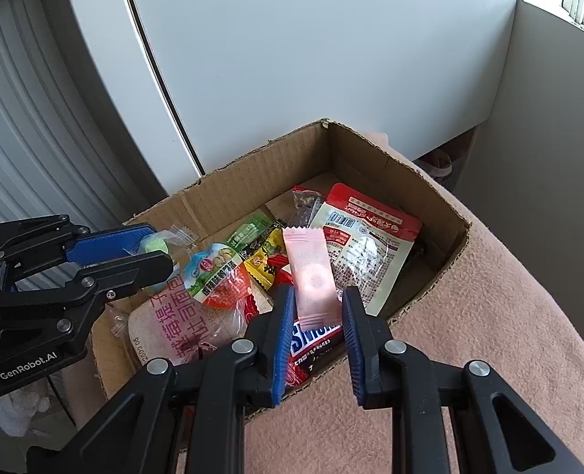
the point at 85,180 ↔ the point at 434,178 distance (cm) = 70.3
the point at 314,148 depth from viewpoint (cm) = 25.3
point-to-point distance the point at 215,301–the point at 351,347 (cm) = 10.5
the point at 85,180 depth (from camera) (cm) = 31.2
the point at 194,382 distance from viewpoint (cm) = 7.0
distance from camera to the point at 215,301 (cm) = 16.7
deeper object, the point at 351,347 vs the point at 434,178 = point at 434,178
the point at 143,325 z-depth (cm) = 16.8
